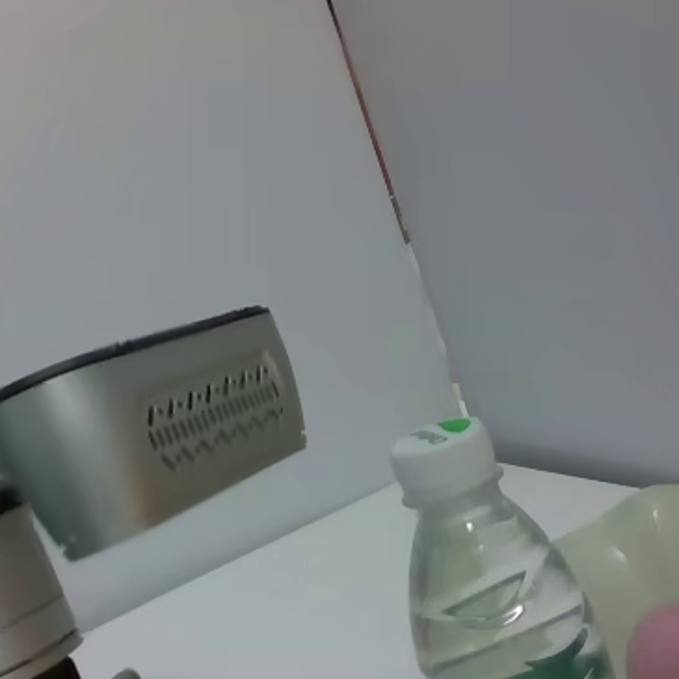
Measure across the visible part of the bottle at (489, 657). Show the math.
Actual size ≈ 5.7 cm
Edge pixels: (427, 678), (596, 622)
Apparent size = √((596 − 427)² + (678 − 622)²) = 178 px
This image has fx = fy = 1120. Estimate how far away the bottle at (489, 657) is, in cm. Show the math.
Distance = focal length × actual size / apparent size = 1120 × 5.7 / 178 = 35.9 cm
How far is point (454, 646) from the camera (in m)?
0.36
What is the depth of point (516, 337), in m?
0.84
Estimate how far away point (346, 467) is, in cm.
93.8
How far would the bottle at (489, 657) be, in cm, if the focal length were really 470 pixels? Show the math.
Distance = focal length × actual size / apparent size = 470 × 5.7 / 178 = 15.1 cm
